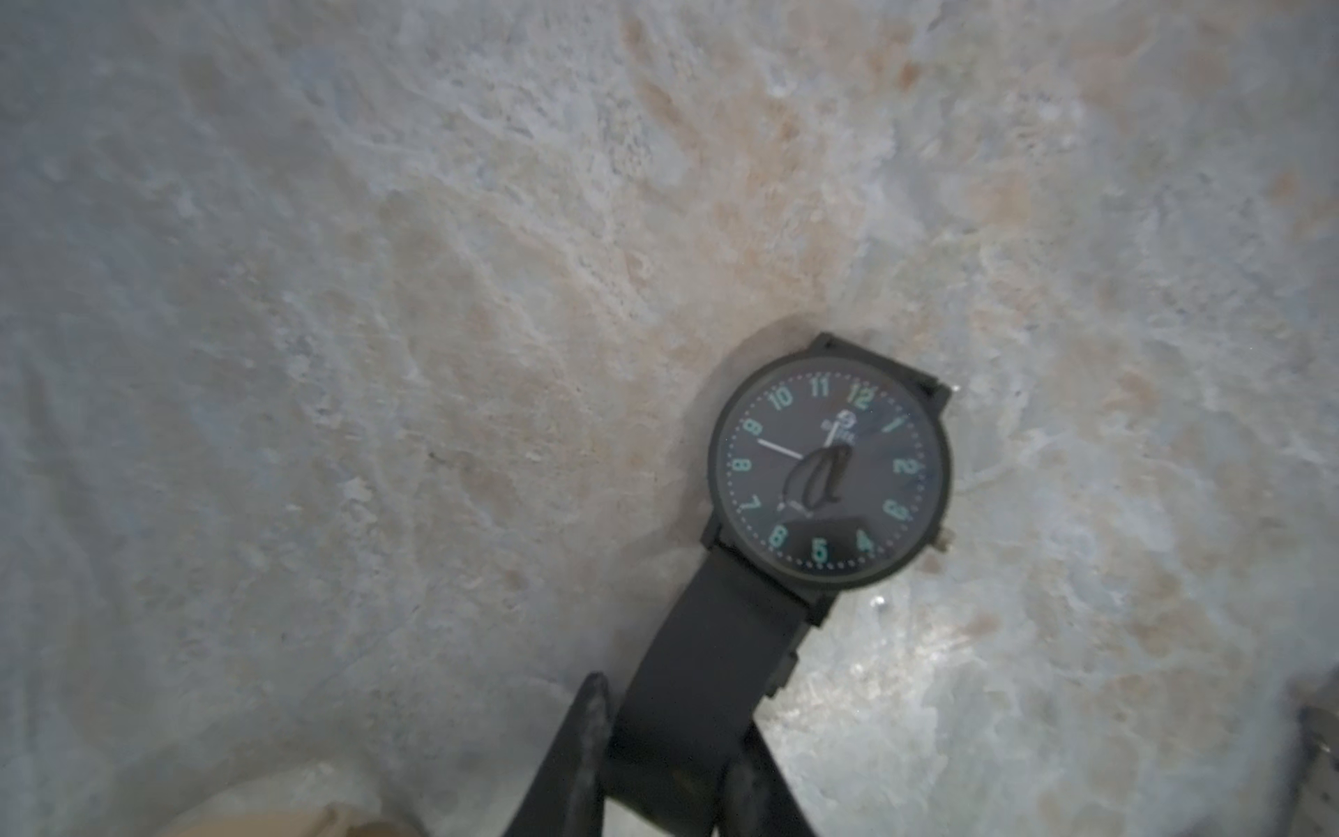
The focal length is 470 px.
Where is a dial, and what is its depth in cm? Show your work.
Pixel: (830, 446)
Endpoints: (715, 434), (944, 506)
Size in pixels = sqrt((944 - 715)**2 + (506 - 434)**2) = 240 px
Real size ~ 3.9 cm
Depth = focal length * real size / size in pixels = 470 * 3.9 / 240 = 7.6 cm
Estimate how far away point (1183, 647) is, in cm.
10.3
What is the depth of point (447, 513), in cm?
9.5
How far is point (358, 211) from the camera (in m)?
0.091
